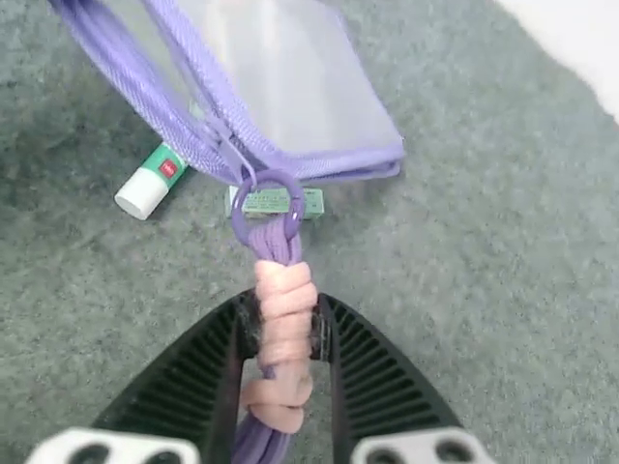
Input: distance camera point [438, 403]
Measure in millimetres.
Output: 87 mm.
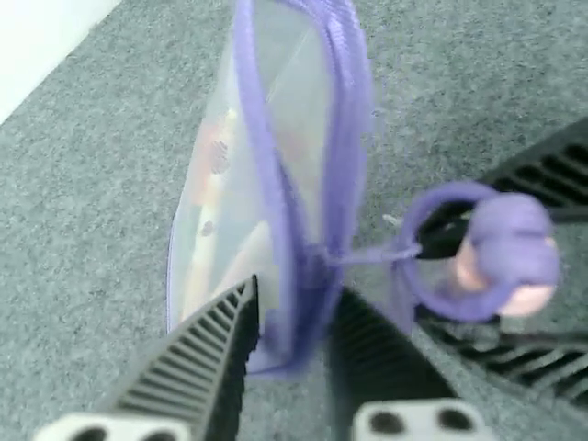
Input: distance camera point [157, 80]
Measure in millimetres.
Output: 373 mm.
